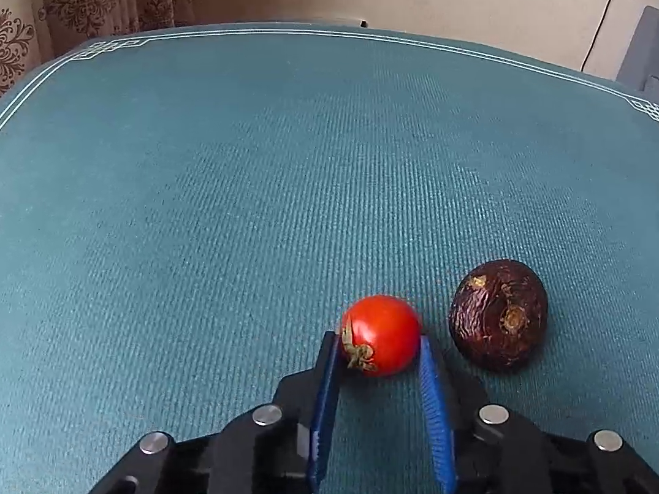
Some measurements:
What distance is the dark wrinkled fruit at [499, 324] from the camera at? The dark wrinkled fruit at [499, 324] sits 12.3 centimetres from the camera.
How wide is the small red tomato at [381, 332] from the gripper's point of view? The real width of the small red tomato at [381, 332] is roughly 2.7 centimetres.
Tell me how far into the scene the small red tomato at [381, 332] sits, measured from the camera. The small red tomato at [381, 332] appears at a camera distance of 11.8 centimetres.
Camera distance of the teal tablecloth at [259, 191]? The range from the camera to the teal tablecloth at [259, 191] is 17.6 centimetres.
